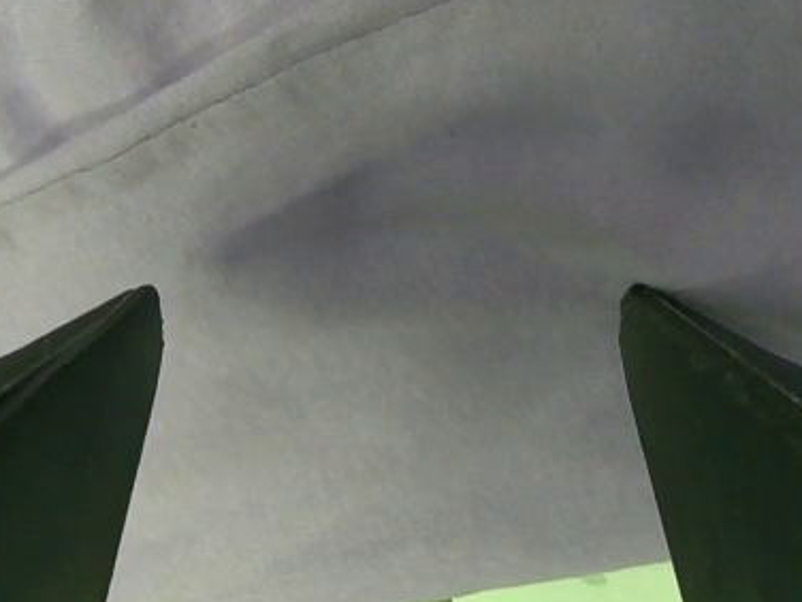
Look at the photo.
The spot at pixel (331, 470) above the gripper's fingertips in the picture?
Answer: No.
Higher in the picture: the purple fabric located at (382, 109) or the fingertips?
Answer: The purple fabric located at (382, 109) is higher in the picture.
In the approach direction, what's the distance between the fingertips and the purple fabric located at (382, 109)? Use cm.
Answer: Estimated 2.8 centimetres.
